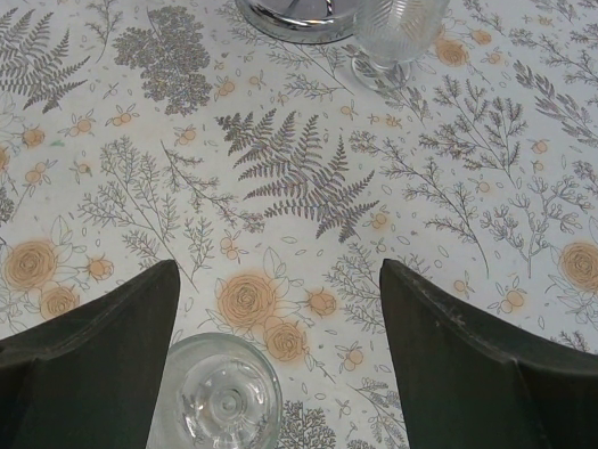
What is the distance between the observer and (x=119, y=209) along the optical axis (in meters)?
0.357

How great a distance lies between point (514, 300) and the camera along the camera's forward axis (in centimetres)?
34.4

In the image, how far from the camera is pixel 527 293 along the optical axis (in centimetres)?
34.6

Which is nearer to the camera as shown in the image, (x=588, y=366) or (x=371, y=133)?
(x=588, y=366)

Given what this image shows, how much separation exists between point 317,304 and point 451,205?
138 mm

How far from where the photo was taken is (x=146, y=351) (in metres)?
0.115

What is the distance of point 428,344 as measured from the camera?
0.339ft

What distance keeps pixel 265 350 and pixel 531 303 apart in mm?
203

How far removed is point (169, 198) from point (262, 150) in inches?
3.46

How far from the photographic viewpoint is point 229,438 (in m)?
0.200

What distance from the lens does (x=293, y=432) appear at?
0.306 meters

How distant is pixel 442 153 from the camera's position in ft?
1.267

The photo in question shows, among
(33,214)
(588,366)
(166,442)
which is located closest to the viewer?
(588,366)

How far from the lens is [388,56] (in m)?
0.356

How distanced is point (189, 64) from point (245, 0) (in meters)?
0.085

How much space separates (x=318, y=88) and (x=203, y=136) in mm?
113

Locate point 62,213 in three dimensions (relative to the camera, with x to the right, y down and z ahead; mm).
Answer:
(-192, -9, 353)

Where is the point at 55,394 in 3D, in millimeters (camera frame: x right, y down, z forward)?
(-39, 27, 70)

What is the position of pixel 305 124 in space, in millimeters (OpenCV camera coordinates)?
(6, -87, 391)

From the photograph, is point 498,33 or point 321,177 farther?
point 498,33

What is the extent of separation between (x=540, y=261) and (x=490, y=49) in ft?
0.689

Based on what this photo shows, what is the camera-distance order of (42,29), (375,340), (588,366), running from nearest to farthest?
1. (588,366)
2. (375,340)
3. (42,29)

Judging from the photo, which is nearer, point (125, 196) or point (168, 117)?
point (125, 196)
